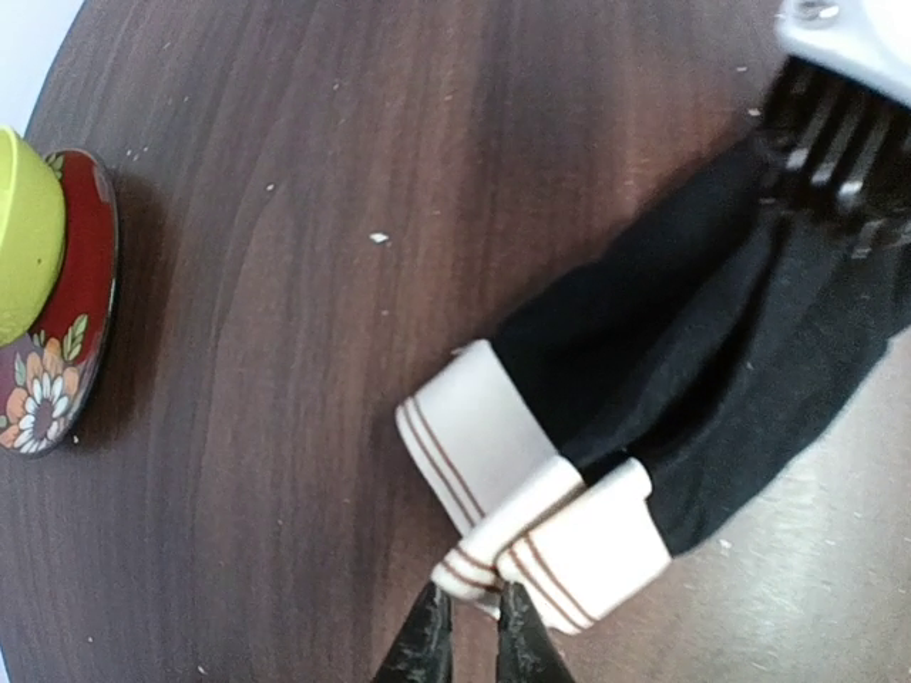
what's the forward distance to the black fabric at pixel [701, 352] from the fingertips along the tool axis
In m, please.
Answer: ~0.056 metres
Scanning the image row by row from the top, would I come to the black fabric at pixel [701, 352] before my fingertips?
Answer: yes
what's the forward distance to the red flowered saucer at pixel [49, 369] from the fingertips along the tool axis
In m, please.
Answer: ~0.091 metres
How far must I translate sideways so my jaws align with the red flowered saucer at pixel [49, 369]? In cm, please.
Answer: left: 20.8 centimetres
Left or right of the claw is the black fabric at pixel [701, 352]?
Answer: right
